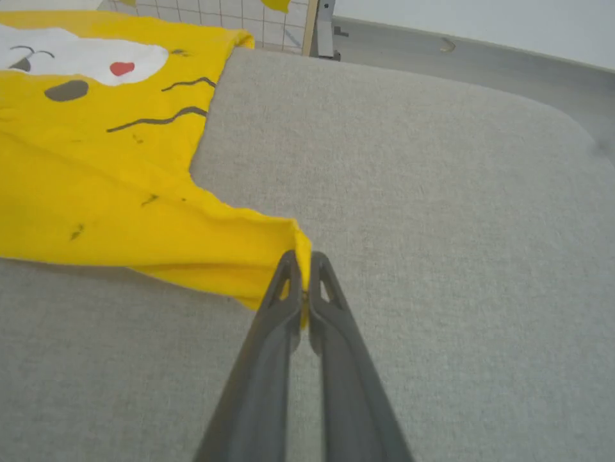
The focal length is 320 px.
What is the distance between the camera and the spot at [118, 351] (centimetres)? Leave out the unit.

15.7

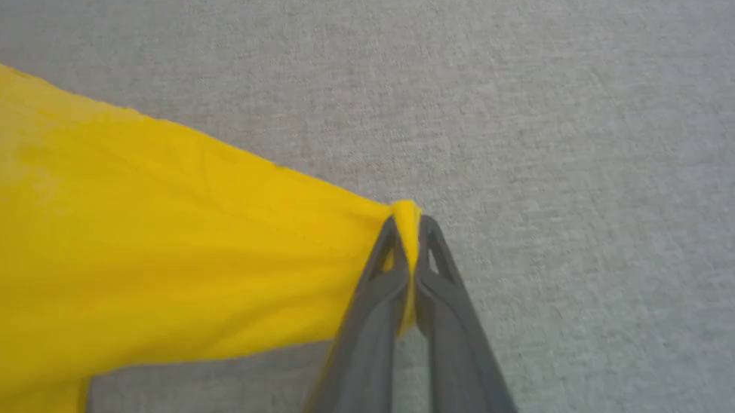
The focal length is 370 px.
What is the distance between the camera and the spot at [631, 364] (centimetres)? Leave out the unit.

10.9

